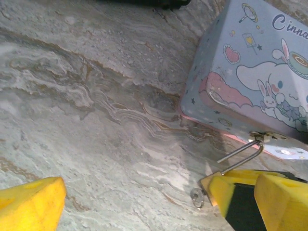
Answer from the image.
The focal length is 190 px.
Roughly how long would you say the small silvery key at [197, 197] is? about 0.8 in
